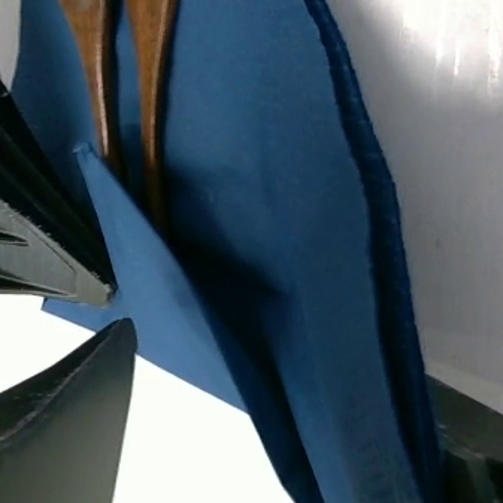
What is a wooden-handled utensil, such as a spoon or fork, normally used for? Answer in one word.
Eating
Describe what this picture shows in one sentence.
A close-up wrist-camera view shows dark gripper fingers beside a blue cloth with two slim brown wooden pieces resting against it.
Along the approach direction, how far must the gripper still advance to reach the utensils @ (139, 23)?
66mm
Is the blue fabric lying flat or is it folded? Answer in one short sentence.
The blue fabric is folded.
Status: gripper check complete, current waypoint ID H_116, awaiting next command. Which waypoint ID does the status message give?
Waypoint H_116
